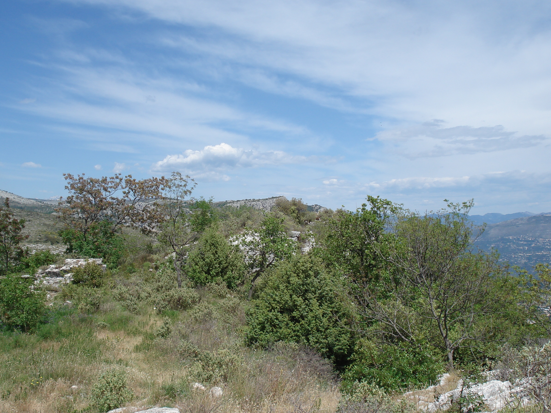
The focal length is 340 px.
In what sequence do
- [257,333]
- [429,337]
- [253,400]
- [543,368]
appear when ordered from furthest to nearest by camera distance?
[257,333] > [429,337] > [253,400] > [543,368]

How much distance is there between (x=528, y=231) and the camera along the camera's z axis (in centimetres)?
5403

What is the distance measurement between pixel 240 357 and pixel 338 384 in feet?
10.1

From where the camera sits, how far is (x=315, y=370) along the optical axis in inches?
366

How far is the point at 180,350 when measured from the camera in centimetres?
910

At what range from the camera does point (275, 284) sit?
1227cm

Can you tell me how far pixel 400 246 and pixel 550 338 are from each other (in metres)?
5.04

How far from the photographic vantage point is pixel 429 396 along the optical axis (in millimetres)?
6504

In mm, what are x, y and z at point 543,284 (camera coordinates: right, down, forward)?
(10237, 3002, 13472)

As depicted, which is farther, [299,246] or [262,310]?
[299,246]

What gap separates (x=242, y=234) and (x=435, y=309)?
40.7ft

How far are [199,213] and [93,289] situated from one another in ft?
48.0

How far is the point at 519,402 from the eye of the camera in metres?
3.65

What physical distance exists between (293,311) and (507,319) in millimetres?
7511

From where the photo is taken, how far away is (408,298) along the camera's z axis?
12.2 meters

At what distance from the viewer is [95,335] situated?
1016 cm

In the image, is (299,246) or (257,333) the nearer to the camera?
(257,333)

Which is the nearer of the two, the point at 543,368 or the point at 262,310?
the point at 543,368

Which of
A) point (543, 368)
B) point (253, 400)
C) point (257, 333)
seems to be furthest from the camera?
point (257, 333)

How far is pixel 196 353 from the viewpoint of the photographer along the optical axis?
9.00m

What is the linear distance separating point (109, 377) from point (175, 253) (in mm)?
14165

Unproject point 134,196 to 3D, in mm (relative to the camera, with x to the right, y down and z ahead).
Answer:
(-11199, -777, 26095)

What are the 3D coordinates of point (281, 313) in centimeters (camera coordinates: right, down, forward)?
(17, 362, 1129)
